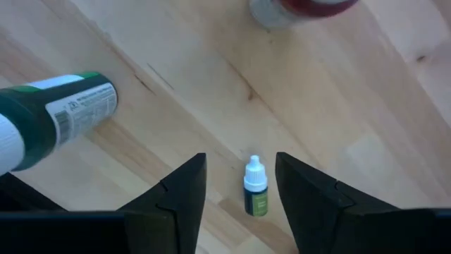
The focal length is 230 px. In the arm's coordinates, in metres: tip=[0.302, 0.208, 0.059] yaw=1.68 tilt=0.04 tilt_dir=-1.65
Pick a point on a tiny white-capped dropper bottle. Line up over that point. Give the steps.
Tiny white-capped dropper bottle: at (255, 187)
Spot straight below the gripper: (241, 121)
Error right in the image ≈ 0.011 m
Error up in the image ≈ -0.045 m
Image right, in the arm's axes = (cos(yaw), sin(yaw)) = (cos(1.68), sin(1.68)) = (-0.109, 0.994)
Image up, in the arm's axes = (-sin(yaw), cos(yaw)) = (-0.994, -0.109)
Move = error right × image right + error up × image up = 0.011 × (-0.109, 0.994) + (-0.045) × (-0.994, -0.109) = (0.044, 0.016) m
Target = tip + move = (0.302, 0.208) + (0.044, 0.016) = (0.346, 0.224) m
Distance to move = √(0.044² + 0.016²) = 0.047 m
Lined up already (within 0.02 m)? 0.047 ≥ 0.02, so no
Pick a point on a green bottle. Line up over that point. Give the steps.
Green bottle: at (52, 117)
Spot straight below the gripper: (241, 121)
Error right in the image ≈ -0.086 m
Error up in the image ≈ 0.025 m
Image right, in the arm's axes = (cos(yaw), sin(yaw)) = (cos(1.68), sin(1.68)) = (-0.109, 0.994)
Image up, in the arm's axes = (-sin(yaw), cos(yaw)) = (-0.994, -0.109)
Move = error right × image right + error up × image up = -0.086 × (-0.109, 0.994) + 0.025 × (-0.994, -0.109) = (-0.015, -0.088) m
Target = tip + move = (0.302, 0.208) + (-0.015, -0.088) = (0.287, 0.120) m
Distance to move = √((-0.015)² + (-0.088)²) = 0.089 m
Lined up already (within 0.02 m)? 0.089 ≥ 0.02, so no
